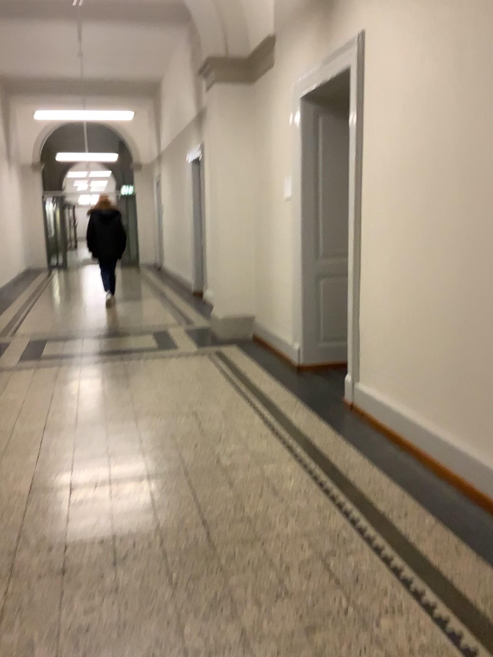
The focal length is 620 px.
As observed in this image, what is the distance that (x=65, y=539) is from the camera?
2.70 m

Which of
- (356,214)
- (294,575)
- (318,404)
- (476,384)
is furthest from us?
(318,404)

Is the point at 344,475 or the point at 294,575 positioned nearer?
the point at 294,575

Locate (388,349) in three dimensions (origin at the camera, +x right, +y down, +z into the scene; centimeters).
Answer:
(87, 13, 385)

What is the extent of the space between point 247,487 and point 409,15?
2.67 meters

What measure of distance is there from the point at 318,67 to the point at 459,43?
1.77 meters

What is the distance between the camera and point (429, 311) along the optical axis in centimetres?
331

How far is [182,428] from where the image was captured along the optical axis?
3991mm

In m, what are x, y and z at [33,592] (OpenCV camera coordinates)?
(-0.79, 0.98, 2.34)

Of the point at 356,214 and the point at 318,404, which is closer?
the point at 356,214

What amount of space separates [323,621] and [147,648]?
579 mm

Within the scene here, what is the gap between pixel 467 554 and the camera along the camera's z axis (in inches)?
98.9

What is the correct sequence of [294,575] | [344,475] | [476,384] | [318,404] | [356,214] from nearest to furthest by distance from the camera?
[294,575] → [476,384] → [344,475] → [356,214] → [318,404]

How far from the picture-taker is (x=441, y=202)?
3.16m

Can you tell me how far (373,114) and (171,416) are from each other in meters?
2.33

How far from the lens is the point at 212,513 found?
2909mm

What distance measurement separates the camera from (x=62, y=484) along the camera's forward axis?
3287 mm

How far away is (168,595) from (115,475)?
1156 mm

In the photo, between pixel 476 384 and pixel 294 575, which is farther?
pixel 476 384

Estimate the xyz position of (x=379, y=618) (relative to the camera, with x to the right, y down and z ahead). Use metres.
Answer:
(0.44, 0.97, 2.11)

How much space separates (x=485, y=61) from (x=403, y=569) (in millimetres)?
2189

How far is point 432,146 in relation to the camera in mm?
3201

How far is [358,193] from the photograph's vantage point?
3.93m
